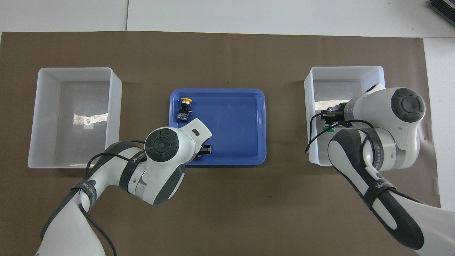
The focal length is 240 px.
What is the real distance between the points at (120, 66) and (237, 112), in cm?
46.4
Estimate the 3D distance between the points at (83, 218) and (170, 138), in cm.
20.7
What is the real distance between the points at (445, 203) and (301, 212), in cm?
50.7
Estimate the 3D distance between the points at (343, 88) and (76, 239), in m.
0.900
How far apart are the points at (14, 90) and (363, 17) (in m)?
1.344
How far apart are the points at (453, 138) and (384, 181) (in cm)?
69.2
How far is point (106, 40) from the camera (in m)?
0.926
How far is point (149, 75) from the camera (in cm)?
89.9
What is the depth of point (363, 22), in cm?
94.1
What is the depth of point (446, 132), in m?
0.887
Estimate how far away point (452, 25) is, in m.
0.939
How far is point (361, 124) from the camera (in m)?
0.595
